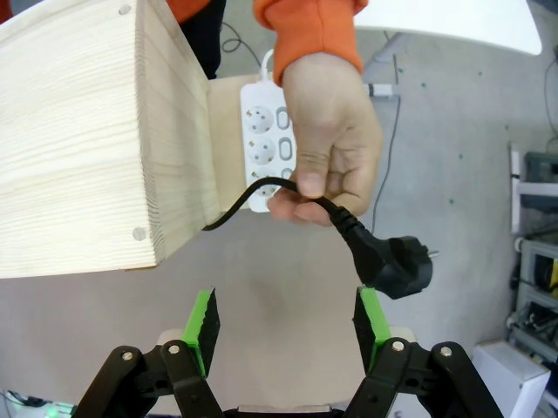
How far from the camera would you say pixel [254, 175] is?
About 41.3 centimeters.
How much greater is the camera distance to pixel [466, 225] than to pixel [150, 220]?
By about 132.9 centimeters.
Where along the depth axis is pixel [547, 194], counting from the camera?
Depth: 120.8 centimeters.
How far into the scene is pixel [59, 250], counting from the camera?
The camera is 16.3 centimeters from pixel [59, 250].
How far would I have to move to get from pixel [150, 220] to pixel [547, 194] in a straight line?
roughly 180.3 centimeters
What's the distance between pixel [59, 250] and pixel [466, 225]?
My estimate is 175.7 centimeters.
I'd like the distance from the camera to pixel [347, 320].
Pixel [347, 320] sits about 54.0 centimeters away.
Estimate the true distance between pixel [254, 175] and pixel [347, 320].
Approximately 31.6 centimeters.
